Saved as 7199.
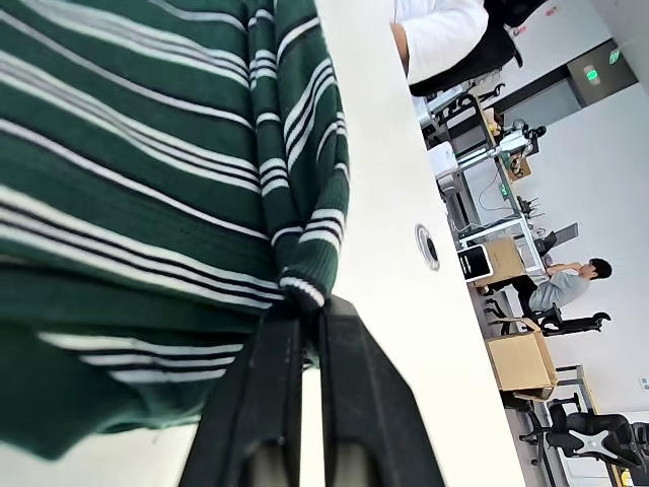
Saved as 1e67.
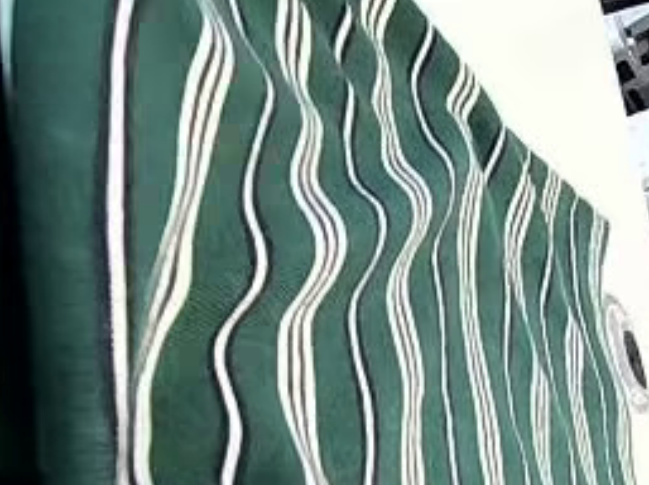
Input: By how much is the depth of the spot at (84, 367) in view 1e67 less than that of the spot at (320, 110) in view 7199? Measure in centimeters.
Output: 5.7 centimeters
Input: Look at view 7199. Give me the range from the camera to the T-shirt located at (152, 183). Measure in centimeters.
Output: 11.1 centimeters
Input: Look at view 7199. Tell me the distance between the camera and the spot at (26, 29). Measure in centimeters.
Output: 10.0 centimeters
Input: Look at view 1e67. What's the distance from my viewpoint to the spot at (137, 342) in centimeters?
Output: 9.9 centimeters
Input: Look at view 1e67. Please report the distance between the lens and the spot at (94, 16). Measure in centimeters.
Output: 11.0 centimeters
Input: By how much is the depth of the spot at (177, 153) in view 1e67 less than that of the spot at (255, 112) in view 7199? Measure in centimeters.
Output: 3.0 centimeters
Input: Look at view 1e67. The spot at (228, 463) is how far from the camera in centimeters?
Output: 10.8 centimeters
